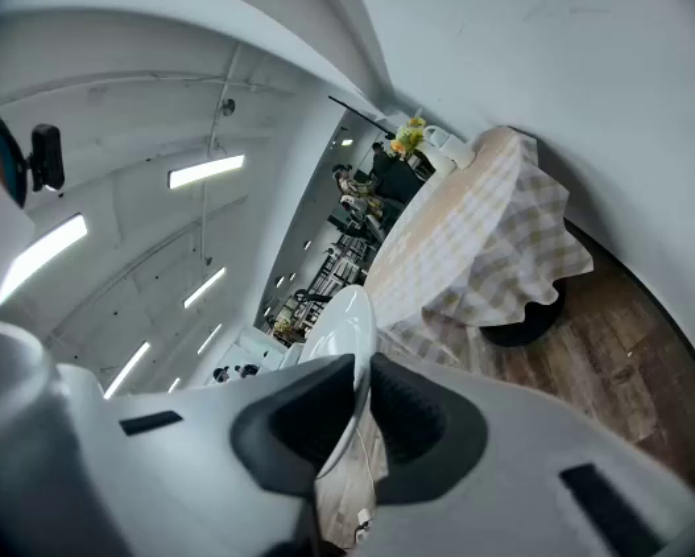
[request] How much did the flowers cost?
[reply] The photo can't show what the flowers cost.
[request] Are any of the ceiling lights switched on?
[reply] Yes, several are lit.
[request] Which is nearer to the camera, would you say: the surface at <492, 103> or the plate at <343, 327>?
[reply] plate at <343, 327>
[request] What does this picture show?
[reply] A gripper holds a white plate near a table with a checkered tablecloth, in a white room with strip lights on the ceiling.
